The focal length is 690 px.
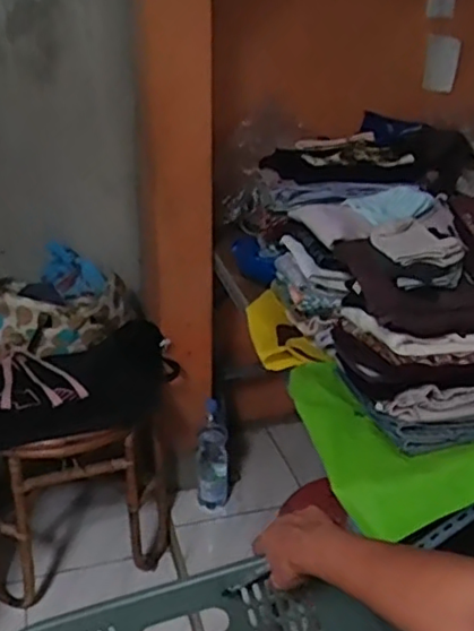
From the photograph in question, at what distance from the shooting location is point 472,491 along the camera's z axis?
2.858ft

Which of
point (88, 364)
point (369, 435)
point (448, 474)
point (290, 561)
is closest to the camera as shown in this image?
point (290, 561)

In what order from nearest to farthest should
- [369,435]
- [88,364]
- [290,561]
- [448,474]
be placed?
[290,561] → [448,474] → [369,435] → [88,364]

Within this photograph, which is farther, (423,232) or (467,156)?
(467,156)

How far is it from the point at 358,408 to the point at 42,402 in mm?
948

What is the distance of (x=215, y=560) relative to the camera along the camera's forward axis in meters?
1.939

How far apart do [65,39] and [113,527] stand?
1415 mm

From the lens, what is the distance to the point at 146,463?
191.4cm

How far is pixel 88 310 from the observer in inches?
69.15

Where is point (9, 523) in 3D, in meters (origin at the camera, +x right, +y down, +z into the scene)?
(-0.548, 0.503, 1.669)

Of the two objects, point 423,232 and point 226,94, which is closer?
point 423,232

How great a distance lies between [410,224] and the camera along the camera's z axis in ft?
3.210

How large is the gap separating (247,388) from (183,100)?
39.78 inches

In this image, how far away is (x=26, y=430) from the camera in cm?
169.9

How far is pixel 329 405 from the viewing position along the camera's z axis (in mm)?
1041

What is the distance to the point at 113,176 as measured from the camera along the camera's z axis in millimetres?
1941

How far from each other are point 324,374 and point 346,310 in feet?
0.398

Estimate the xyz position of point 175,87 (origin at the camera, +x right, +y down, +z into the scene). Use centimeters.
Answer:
(-14.6, -54.9, 167.4)

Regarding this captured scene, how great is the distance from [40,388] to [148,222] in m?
0.515

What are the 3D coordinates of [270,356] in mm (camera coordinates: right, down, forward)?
(59, 72, 1186)

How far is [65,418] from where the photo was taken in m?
1.734

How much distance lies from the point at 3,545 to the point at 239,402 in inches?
33.95
